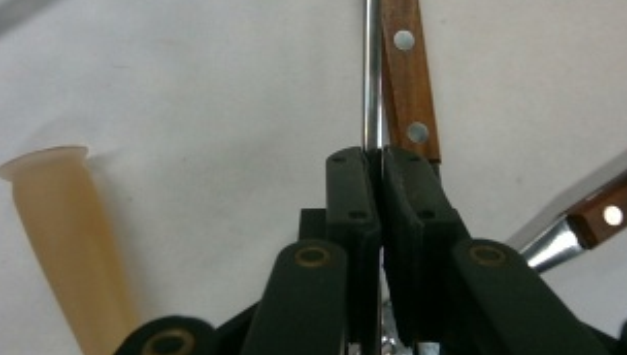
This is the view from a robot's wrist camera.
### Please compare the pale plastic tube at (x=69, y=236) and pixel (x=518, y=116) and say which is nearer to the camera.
the pale plastic tube at (x=69, y=236)

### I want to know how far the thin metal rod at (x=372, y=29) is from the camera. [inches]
5.2 inches

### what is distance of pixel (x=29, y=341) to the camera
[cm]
12.6 centimeters

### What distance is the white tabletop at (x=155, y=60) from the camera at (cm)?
13.2 centimeters

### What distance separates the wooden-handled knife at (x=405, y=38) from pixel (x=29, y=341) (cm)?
13.4 centimeters

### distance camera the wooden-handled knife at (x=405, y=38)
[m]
0.129 meters

